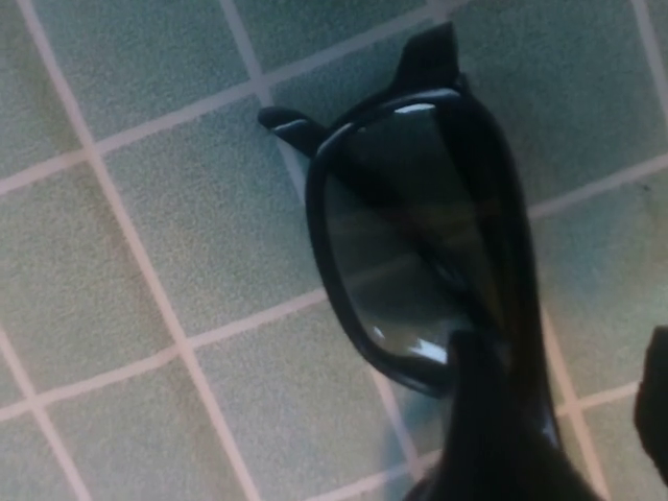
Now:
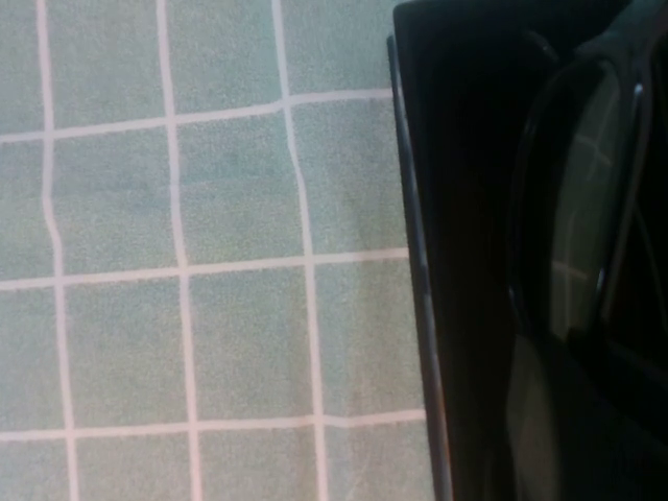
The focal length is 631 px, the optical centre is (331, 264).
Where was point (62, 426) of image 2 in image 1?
out of view
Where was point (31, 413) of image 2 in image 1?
out of view
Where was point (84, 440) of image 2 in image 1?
out of view
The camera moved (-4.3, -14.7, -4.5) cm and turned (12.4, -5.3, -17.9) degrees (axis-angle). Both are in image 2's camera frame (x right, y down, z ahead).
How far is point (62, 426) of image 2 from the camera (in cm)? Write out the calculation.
Match in image 1: out of view, so can't triangulate
Estimated depth: about 20.4 cm
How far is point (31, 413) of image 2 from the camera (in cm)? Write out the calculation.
Match in image 1: out of view, so can't triangulate
Estimated depth: about 20.4 cm
